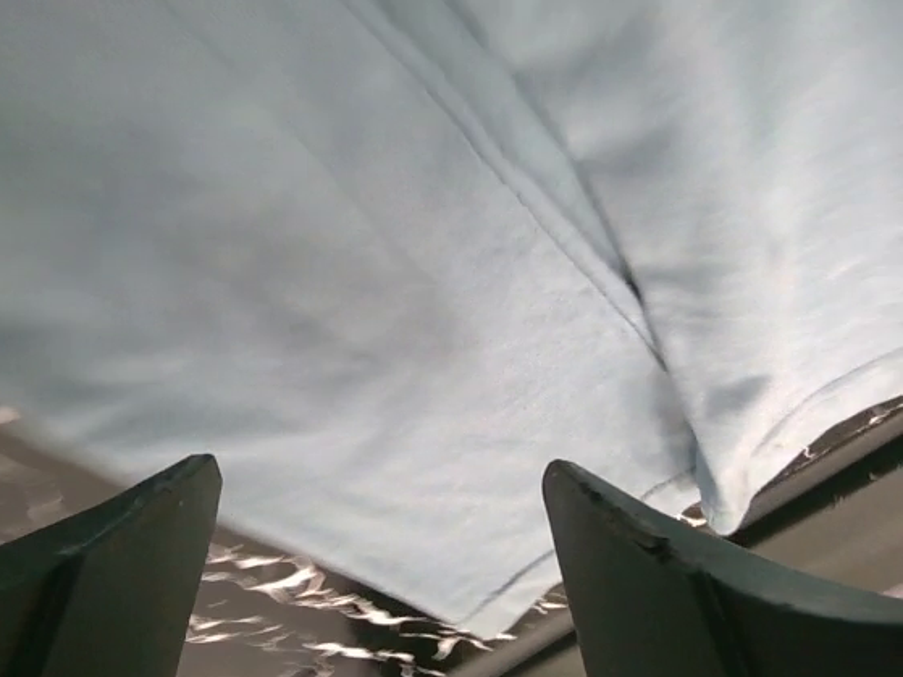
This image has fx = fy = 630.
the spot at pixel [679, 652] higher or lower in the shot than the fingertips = lower
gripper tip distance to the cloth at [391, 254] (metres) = 0.057
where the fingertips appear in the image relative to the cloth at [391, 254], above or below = below
